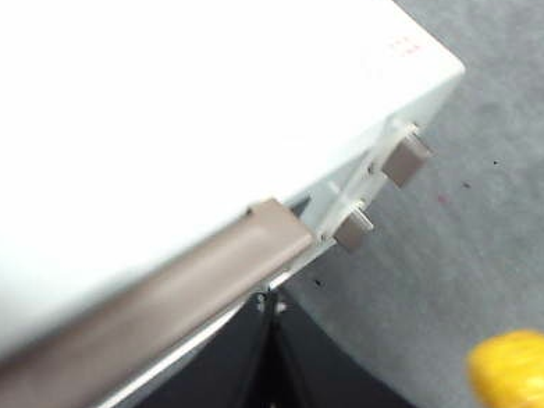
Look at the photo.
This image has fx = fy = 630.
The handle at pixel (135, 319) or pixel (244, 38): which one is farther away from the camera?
pixel (244, 38)
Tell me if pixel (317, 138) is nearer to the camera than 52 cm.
Yes
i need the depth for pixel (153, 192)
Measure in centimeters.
23.0
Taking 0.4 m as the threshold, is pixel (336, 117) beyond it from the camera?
No
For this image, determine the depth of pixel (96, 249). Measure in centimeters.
21.1
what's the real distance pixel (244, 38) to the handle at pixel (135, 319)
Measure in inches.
5.7
